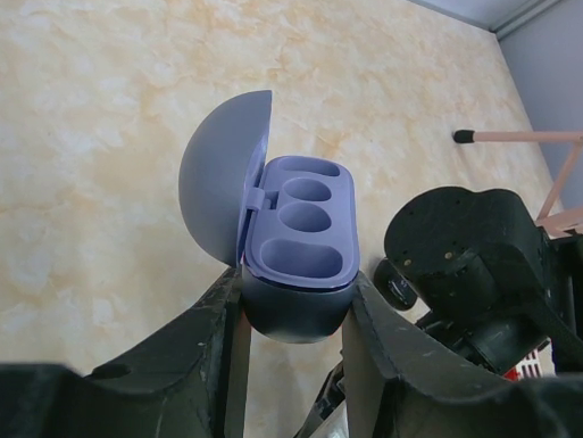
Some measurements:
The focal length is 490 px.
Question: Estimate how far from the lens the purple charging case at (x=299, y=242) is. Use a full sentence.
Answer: The camera is separated from the purple charging case at (x=299, y=242) by 116 millimeters.

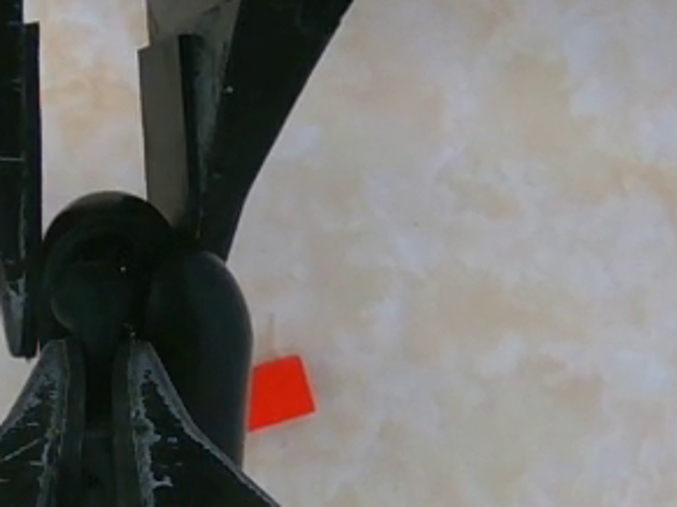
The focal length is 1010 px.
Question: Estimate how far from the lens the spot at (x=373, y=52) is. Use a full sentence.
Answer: The camera is separated from the spot at (x=373, y=52) by 476 millimeters.

